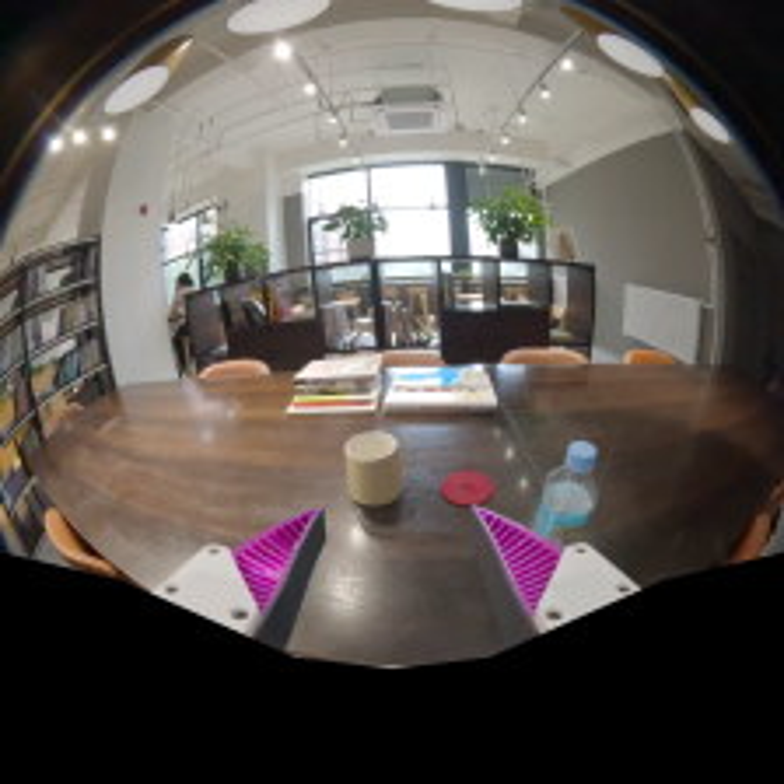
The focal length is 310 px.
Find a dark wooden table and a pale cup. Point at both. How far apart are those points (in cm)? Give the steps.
Dark wooden table: pixel (211, 456), depth ≈ 60.0 cm
Pale cup: pixel (372, 470), depth ≈ 42.7 cm
Gap across the image ≈ 38.7 cm
Depth gap = 60.0 - 42.7 = 17.3 cm
Distance = sqrt(gap across the image^2 + depth gap^2) = sqrt(38.7^2 + 17.3^2) = 42.4 cm
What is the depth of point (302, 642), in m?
0.233
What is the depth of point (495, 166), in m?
4.776
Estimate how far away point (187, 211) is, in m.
4.718
